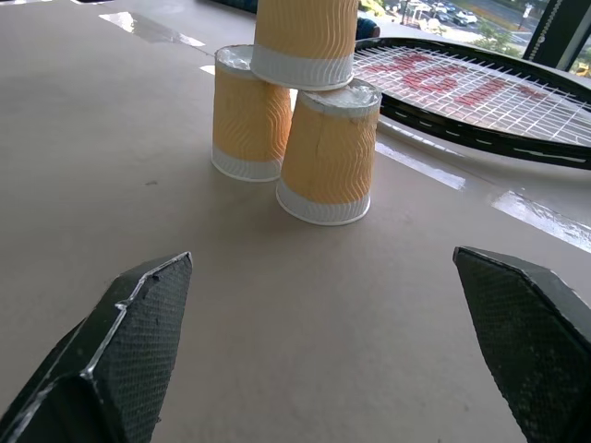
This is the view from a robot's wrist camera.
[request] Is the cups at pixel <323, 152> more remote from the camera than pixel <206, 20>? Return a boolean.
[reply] False
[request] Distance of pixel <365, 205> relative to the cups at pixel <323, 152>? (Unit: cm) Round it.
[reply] 6 centimeters.
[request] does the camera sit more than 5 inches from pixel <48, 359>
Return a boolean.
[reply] False
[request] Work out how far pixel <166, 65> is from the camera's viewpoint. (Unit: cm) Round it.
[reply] 45 centimeters.
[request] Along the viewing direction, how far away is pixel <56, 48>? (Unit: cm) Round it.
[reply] 47 centimeters.
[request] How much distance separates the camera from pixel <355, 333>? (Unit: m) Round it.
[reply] 0.19 meters.
